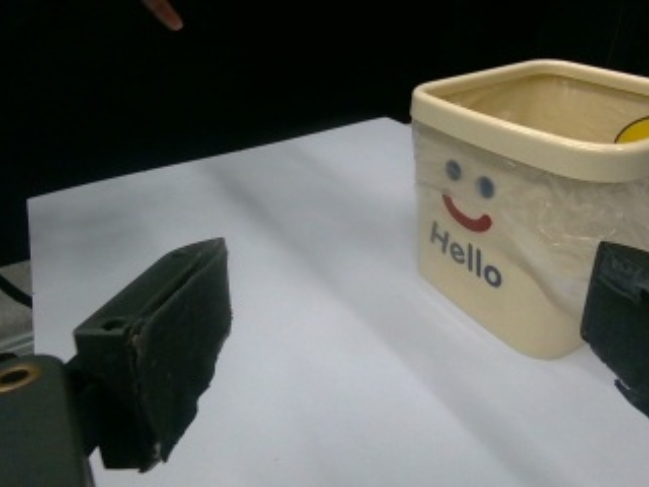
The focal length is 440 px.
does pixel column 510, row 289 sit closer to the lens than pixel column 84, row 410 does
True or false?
false
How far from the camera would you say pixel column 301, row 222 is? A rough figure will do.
450 millimeters
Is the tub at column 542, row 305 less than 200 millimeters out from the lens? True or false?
false
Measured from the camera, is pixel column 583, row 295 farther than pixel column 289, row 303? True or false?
false
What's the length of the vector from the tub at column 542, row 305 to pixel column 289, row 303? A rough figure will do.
184 millimeters
